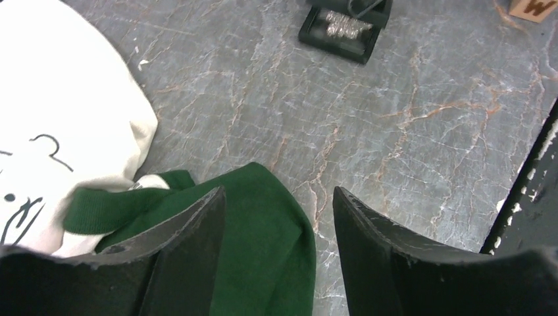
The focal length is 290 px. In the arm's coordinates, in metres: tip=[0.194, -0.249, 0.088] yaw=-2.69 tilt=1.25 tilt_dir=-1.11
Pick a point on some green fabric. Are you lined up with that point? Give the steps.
Green fabric: at (266, 271)
Where the gripper would land if lowered straight down: (284, 213)
Error right in the picture: about -0.012 m
Error up in the picture: about -0.039 m
Picture right, in the arm's axes = (cos(yaw), sin(yaw)) = (cos(-2.69), sin(-2.69)) = (-0.900, -0.436)
Picture up, in the arm's axes = (-sin(yaw), cos(yaw)) = (0.436, -0.900)
Move = error right * picture right + error up * picture up = -0.012 * (-0.900, -0.436) + (-0.039) * (0.436, -0.900) = (-0.006, 0.040) m
New position = tip + move = (0.194, -0.249) + (-0.006, 0.040) = (0.188, -0.209) m
Distance to move = sqrt((-0.006)^2 + 0.040^2) = 0.040 m
Lined up (within 0.02 m)? 0.040 >= 0.02, so no
